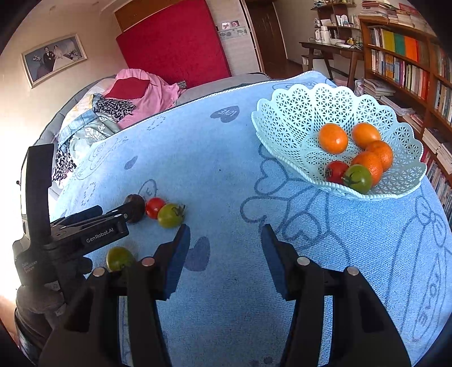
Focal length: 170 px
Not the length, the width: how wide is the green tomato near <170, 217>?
1.2 inches
